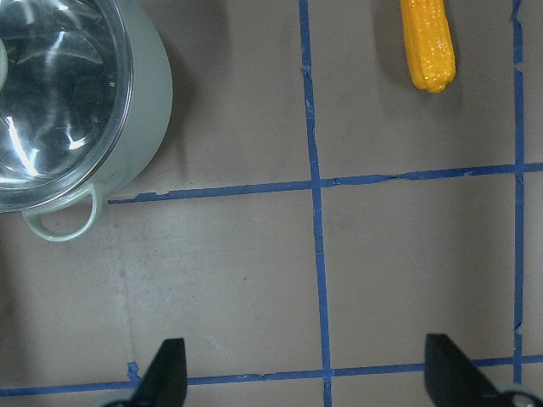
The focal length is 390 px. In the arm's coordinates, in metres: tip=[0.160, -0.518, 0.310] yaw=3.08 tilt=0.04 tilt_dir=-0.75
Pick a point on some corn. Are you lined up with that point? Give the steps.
Corn: at (427, 34)
Spot straight below the gripper: (293, 235)
Offset right in the picture ≈ 0.139 m
Offset up in the picture ≈ 0.214 m
Picture right, in the arm's axes = (cos(yaw), sin(yaw)) = (cos(3.08), sin(3.08)) = (-0.998, 0.062)
Picture up, in the arm's axes = (-sin(yaw), cos(yaw)) = (-0.062, -0.998)
Move = offset right * picture right + offset up * picture up = 0.139 * (-0.998, 0.062) + 0.214 * (-0.062, -0.998) = (-0.152, -0.205) m
Goal = tip + move = (0.160, -0.518) + (-0.152, -0.205) = (0.008, -0.723) m
Length of the move = sqrt((-0.152)^2 + (-0.205)^2) = 0.255 m
Lined up (within 0.02 m)? 0.255 >= 0.02, so no
